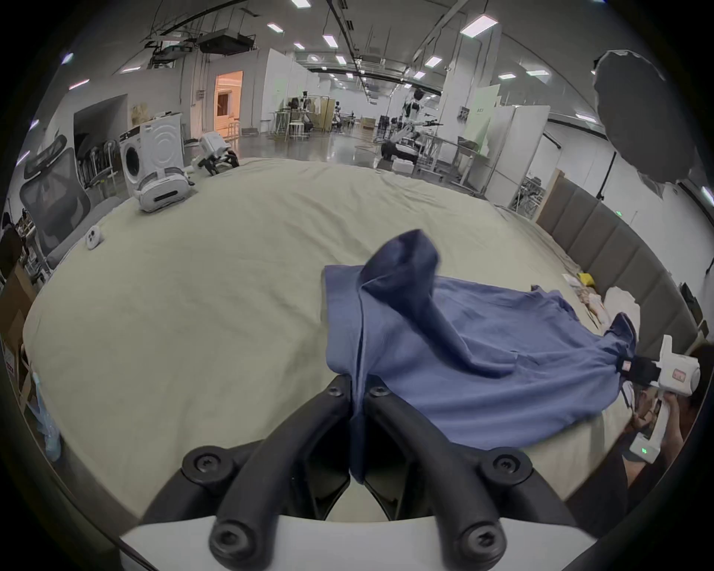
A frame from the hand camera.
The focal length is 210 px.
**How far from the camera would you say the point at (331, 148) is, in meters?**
3.773 meters

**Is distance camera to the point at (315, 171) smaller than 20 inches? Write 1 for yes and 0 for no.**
0

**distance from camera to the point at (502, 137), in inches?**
89.0 inches

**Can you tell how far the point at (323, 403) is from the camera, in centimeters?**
7.8 centimeters

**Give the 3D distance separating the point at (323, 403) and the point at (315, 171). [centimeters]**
81.7 centimeters

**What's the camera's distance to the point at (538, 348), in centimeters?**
23.7 centimeters

